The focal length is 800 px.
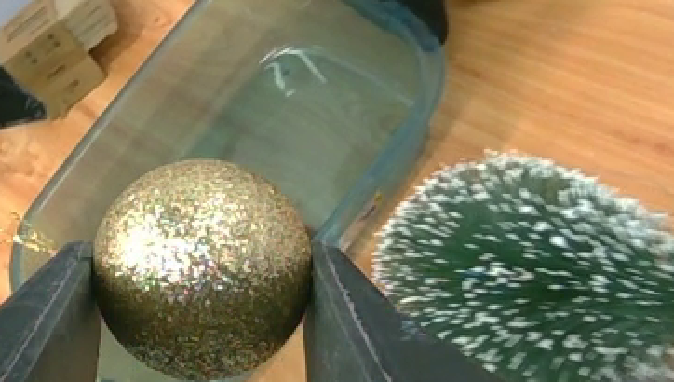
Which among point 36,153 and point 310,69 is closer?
point 310,69

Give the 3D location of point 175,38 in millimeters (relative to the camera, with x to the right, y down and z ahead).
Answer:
(-140, -132, 674)

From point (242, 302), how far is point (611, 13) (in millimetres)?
574

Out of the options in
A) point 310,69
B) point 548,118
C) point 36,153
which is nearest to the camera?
point 548,118

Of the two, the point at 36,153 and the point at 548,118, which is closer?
the point at 548,118

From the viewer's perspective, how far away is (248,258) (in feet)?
0.427

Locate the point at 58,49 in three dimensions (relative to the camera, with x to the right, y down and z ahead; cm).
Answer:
(-28.0, -14.3, 76.7)

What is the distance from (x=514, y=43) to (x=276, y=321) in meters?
0.560

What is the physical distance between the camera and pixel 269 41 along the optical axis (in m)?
0.734

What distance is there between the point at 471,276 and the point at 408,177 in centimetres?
41.8

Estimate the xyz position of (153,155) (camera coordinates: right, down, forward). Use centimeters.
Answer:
(-17.3, -3.3, 73.3)

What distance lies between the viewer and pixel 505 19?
668 mm

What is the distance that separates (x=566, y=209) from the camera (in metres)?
0.215

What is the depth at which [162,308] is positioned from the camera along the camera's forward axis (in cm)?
12.7

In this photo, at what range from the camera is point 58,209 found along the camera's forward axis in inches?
26.00

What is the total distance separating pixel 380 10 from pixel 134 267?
52.1 centimetres

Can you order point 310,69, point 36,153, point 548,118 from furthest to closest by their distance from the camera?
1. point 36,153
2. point 310,69
3. point 548,118

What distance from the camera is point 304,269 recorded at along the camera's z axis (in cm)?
13.3

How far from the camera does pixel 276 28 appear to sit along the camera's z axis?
0.719 meters

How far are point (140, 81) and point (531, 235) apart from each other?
20.28 inches

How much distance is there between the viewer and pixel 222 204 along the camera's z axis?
0.133m

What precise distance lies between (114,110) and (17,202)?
19.4cm
